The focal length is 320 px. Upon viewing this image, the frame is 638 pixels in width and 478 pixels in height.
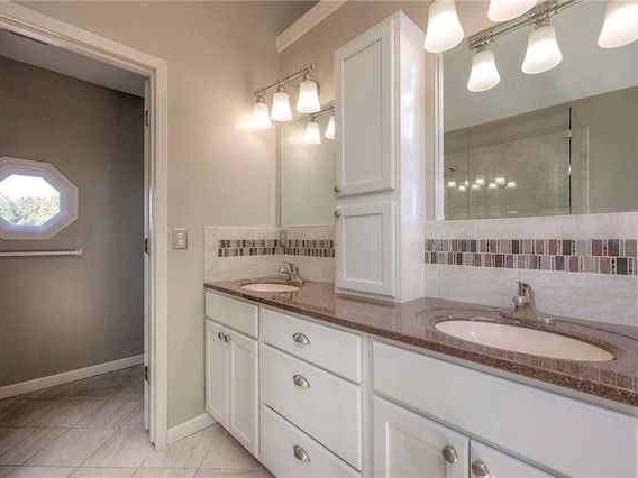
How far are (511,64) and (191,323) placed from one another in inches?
75.8

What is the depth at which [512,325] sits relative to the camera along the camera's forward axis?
99cm

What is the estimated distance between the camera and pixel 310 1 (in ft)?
7.93

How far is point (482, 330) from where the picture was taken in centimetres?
105

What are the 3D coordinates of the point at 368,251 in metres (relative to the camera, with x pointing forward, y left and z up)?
(1.39, -0.22, -0.06)

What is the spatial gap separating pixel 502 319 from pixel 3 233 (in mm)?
3025

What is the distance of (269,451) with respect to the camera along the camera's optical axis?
1354 mm

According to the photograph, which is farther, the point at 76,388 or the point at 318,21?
the point at 76,388

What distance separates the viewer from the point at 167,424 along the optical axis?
1.69 meters

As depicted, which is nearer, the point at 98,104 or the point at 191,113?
the point at 191,113

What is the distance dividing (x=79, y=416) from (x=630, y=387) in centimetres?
259

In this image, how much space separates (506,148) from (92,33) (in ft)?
6.19

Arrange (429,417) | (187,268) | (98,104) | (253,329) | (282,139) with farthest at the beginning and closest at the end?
(98,104) → (282,139) → (187,268) → (253,329) → (429,417)

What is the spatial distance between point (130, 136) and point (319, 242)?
205cm

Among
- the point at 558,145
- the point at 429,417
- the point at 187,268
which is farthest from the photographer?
the point at 187,268

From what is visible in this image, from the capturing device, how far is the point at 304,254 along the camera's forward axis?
204 cm

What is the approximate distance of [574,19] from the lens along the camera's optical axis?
1041 millimetres

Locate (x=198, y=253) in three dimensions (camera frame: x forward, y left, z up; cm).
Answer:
(183, 69, -8)

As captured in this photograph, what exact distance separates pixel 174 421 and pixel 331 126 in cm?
189

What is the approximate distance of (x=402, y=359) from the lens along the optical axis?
0.87m

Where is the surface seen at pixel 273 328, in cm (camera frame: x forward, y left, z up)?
(133, 19, -37)

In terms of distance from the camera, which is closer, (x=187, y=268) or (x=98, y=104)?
(x=187, y=268)

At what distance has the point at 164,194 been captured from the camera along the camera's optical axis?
1.68 metres
